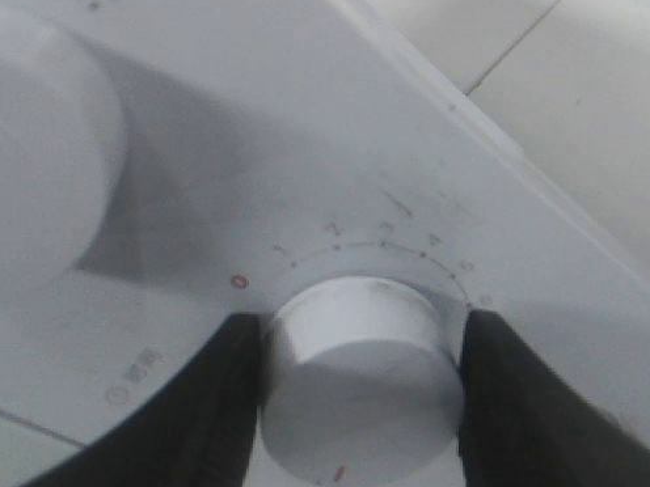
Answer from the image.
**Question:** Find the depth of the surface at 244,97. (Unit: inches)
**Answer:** About 4.0in.

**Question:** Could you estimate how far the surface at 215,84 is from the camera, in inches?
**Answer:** About 4.0in.

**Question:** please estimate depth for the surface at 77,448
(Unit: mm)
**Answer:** About 131mm.

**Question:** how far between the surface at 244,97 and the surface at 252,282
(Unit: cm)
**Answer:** About 3.3cm.

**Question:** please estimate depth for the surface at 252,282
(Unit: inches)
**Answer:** About 4.6in.

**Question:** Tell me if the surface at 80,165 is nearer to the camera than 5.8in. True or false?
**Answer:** True.

